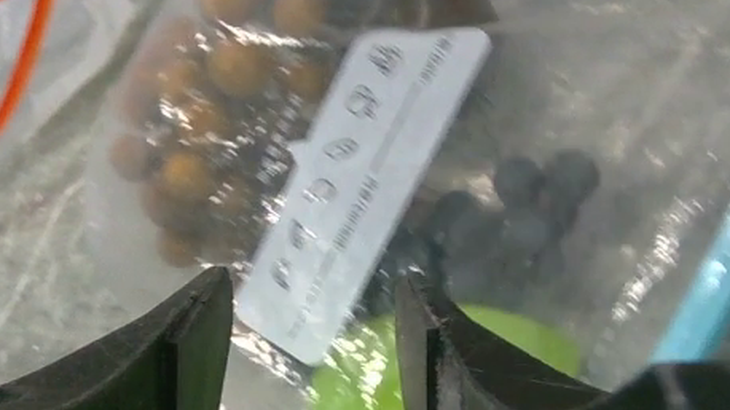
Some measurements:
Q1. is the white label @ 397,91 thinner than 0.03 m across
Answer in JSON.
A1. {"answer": false}

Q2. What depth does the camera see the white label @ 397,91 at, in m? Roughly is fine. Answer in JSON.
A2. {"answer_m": 0.20}

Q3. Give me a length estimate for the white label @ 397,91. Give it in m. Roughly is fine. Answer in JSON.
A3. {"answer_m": 0.12}

